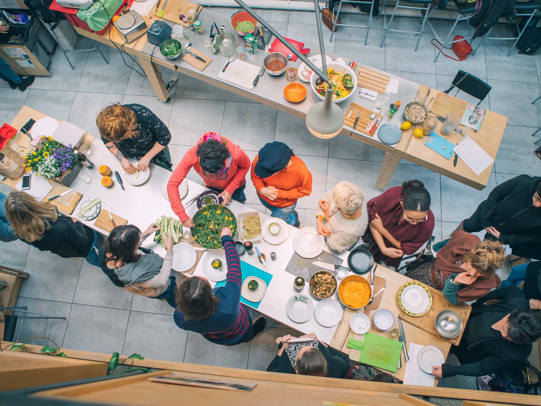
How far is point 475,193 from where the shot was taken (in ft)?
12.7

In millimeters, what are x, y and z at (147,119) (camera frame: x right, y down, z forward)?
(-1148, -783, 2806)

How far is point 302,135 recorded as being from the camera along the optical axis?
4.31 m

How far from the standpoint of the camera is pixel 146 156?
2.97 meters

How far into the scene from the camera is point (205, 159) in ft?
7.85

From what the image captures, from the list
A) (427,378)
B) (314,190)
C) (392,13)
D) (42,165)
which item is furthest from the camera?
(392,13)

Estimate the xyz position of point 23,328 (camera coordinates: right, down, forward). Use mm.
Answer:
(-2908, 1483, 3550)

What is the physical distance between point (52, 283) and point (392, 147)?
4.35 metres

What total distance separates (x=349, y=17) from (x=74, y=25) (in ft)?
13.5

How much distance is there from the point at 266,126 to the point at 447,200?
2.68m

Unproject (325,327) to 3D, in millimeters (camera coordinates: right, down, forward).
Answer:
(467, 1047, 2479)

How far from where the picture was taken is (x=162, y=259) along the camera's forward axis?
8.46ft

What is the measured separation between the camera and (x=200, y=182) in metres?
4.08

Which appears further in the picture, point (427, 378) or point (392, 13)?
point (392, 13)

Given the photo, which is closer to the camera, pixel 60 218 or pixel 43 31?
pixel 60 218

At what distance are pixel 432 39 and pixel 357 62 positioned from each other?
220 cm

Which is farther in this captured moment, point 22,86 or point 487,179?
point 22,86

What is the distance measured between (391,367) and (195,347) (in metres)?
2.14

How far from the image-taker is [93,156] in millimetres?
3111

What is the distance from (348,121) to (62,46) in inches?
172

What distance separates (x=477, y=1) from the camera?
13.5 ft

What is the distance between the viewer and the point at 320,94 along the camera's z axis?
3.21 meters

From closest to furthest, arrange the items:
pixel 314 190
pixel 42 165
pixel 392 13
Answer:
pixel 42 165
pixel 314 190
pixel 392 13
